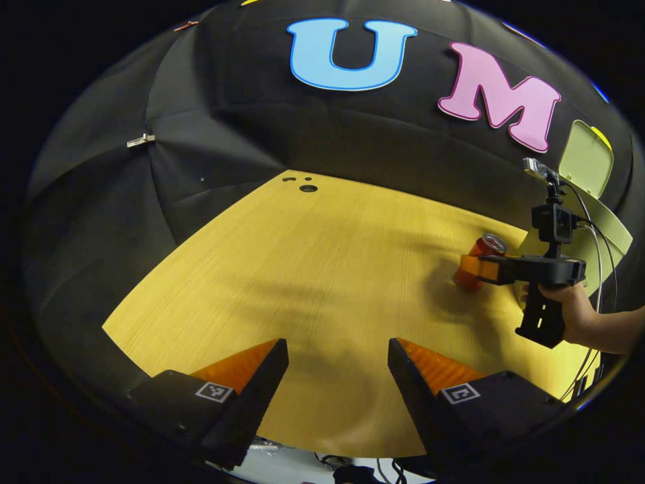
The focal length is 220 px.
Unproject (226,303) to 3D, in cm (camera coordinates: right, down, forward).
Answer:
(-14.4, 10.2, 28.7)

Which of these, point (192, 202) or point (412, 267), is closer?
point (412, 267)

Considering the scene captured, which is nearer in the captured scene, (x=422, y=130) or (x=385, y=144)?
(x=422, y=130)

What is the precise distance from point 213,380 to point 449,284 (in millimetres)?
395

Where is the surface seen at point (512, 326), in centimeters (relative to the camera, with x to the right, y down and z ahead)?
(34.9, 17.6, 25.2)

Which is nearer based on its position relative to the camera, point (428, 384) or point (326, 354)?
point (428, 384)

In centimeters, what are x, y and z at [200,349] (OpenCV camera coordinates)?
(-16.5, 15.6, 21.7)

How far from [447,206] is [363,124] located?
0.414 meters

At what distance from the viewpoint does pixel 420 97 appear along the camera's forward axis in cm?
38.0

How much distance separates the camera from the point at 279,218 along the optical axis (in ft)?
1.585

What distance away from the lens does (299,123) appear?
0.532 metres

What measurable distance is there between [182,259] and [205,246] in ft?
0.185

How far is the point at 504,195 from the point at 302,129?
657 millimetres

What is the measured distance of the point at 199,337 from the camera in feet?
0.759

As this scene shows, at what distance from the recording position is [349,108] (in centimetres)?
46.5

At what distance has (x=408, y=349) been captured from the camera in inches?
4.55

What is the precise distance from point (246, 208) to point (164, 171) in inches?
13.65

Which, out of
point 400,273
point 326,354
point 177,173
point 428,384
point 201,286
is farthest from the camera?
point 177,173

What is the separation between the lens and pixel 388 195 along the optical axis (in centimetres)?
64.1

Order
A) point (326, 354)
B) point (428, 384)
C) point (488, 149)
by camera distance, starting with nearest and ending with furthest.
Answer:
point (428, 384) → point (326, 354) → point (488, 149)

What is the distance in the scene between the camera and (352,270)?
36.3cm

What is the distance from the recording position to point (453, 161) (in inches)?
18.88

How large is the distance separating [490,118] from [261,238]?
2.152ft
